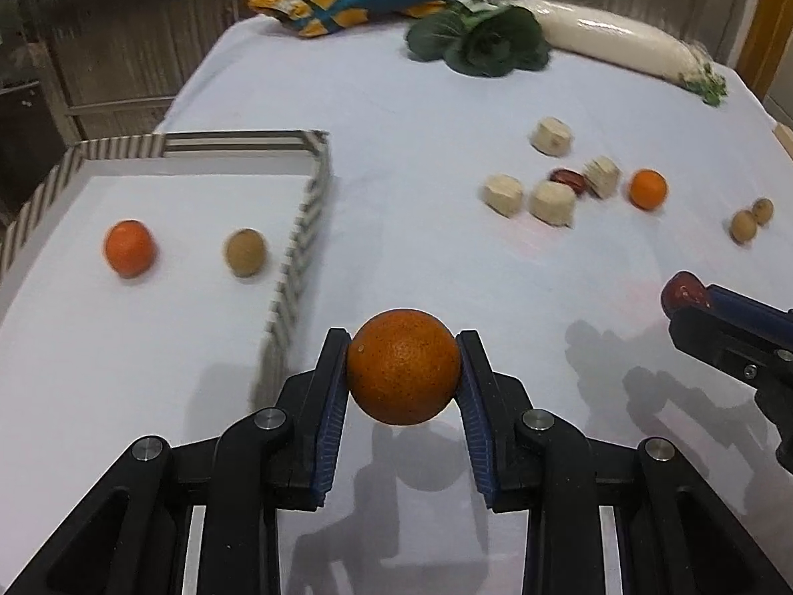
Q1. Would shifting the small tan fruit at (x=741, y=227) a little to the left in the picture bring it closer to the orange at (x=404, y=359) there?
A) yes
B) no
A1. A) yes

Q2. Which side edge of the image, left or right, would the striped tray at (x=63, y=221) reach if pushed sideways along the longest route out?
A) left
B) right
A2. B) right

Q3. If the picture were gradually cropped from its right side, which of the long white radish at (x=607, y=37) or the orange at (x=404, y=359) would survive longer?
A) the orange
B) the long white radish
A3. A) the orange

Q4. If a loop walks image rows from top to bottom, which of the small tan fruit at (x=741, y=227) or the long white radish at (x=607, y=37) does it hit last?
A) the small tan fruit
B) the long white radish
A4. A) the small tan fruit

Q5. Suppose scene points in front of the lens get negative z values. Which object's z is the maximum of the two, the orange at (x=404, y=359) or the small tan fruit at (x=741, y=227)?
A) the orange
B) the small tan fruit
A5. A) the orange

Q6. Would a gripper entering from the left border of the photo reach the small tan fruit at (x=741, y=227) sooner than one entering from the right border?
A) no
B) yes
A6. A) no

